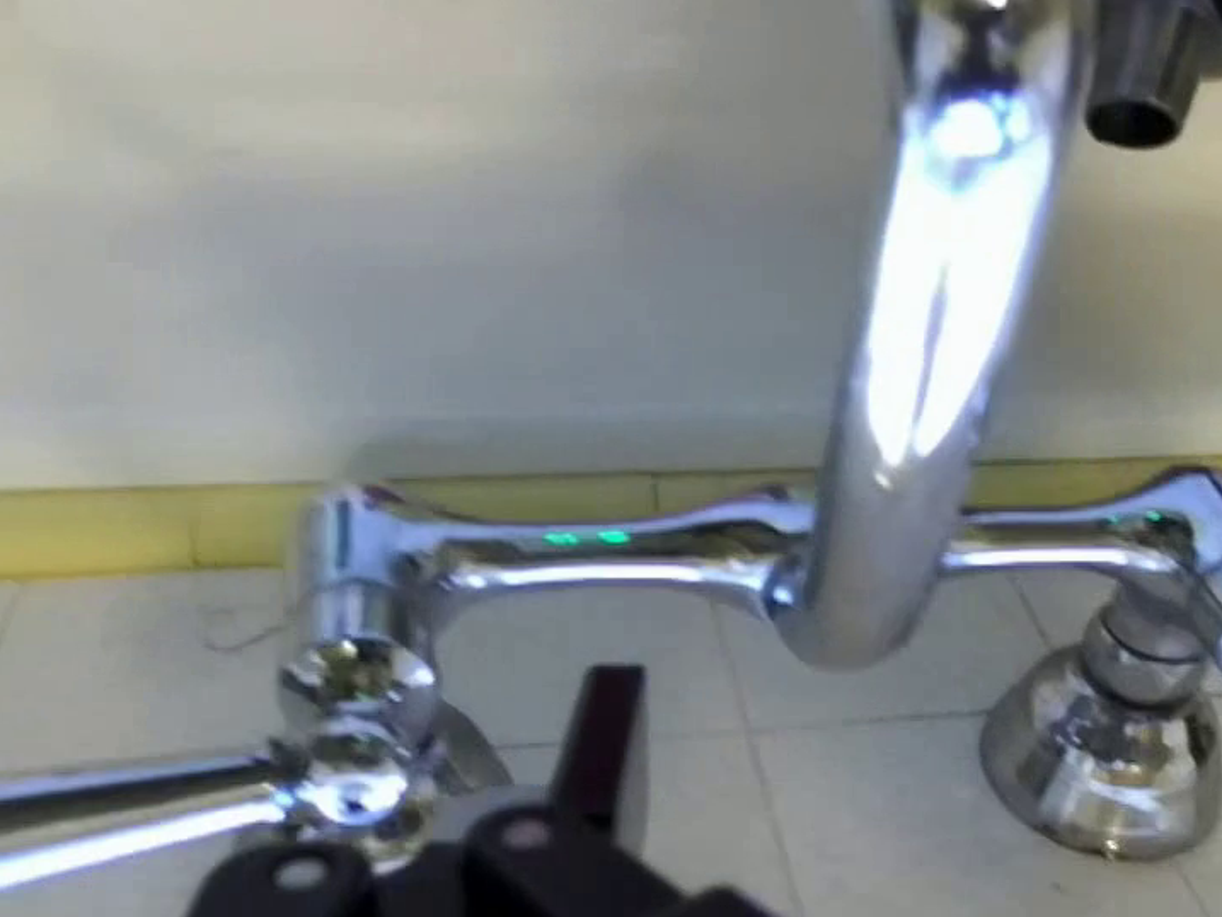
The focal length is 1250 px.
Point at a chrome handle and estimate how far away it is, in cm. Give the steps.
Pixel: (40, 824)
Opposite edges: (84, 767), (101, 862)
Apparent size = √((101 - 84)² + (862 - 767)²) = 97 px
True size ≈ 1.7 cm
Depth = focal length × true size / apparent size = 1250 × 1.7 / 97 = 21.9 cm
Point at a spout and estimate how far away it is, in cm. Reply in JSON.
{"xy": [985, 19], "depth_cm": 15.5}
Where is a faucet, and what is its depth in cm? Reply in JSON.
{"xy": [827, 559], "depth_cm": 22.9}
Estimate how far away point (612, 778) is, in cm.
12.8
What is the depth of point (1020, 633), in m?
0.432
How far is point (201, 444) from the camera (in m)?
0.412
